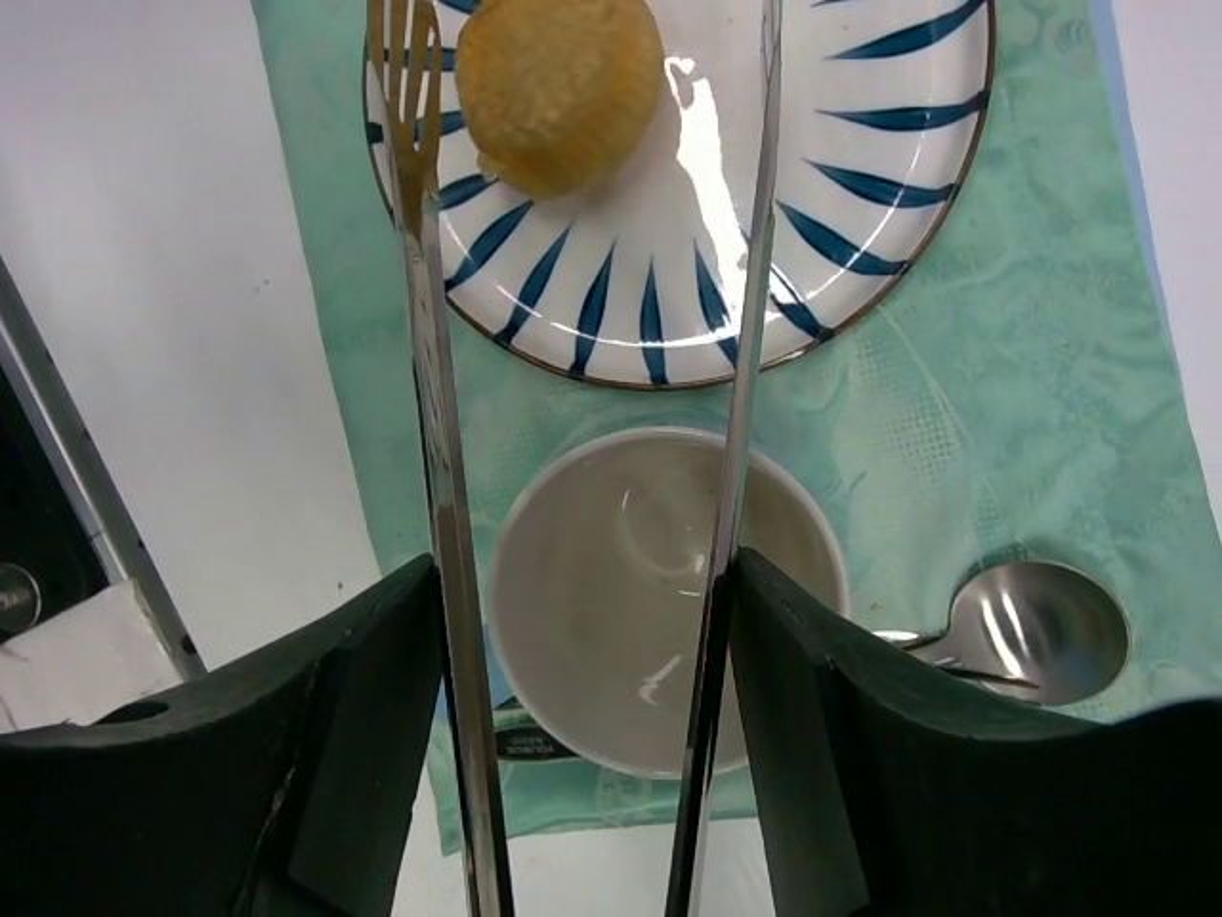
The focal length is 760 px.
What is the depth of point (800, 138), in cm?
24.3
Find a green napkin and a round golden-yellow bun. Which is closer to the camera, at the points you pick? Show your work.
Green napkin: at (995, 415), depth ≈ 24.3 cm
Round golden-yellow bun: at (558, 77), depth ≈ 21.8 cm
Compare the depths: 21.8 < 24.3
Answer: round golden-yellow bun
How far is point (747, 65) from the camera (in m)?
0.24
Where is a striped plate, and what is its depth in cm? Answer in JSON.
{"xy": [613, 287], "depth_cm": 25.8}
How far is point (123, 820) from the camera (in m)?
0.05
